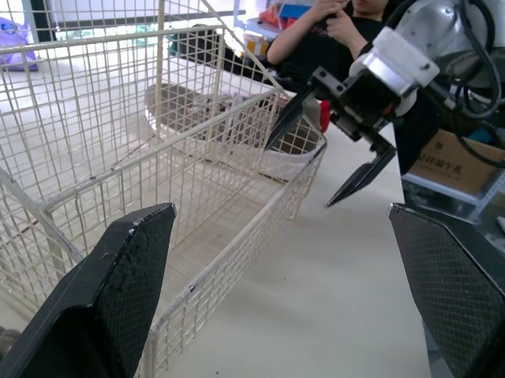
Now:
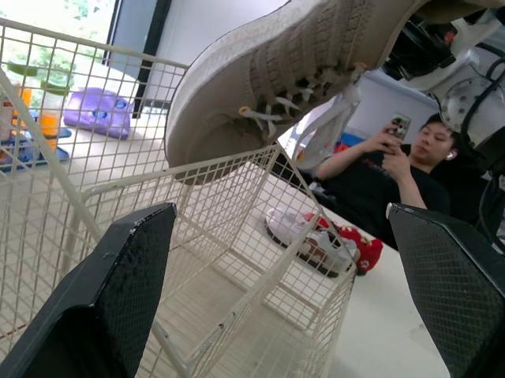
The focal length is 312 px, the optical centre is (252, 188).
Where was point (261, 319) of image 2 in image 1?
[216, 200]
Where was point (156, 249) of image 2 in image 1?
on the gripper
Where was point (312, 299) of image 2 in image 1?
[265, 171]
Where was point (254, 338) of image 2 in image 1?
[212, 217]
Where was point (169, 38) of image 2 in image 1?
out of view
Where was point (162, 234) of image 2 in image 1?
on the gripper
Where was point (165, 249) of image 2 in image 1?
on the gripper
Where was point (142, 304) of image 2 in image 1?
on the gripper
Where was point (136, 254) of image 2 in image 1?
on the gripper
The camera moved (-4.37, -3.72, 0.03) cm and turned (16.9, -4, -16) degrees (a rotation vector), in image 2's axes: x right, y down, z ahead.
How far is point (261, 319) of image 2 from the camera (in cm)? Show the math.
Same point in image 1: (216, 200)
Lens distortion: small
Corrected for the turn = (216, 200) rotated by (-16.9, 4, 16) degrees = (221, 286)
Parallax in x = 221 − 261 = -40 px
Pixels from centre = 221 − 252 = -31 px
Depth = (focal length × move right − pixels from centre × move ahead) ÷ parallax = (312 × (-4.37) − (-31) × 0.03) ÷ (-40) = (-1363.44 − (-0.93)) ÷ (-40) = -1362.51 ÷ (-40) = 34.1 cm
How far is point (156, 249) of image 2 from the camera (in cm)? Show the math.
Same point in image 1: it moves with the camera, so can't triangulate
Depth ≈ 8.3 cm
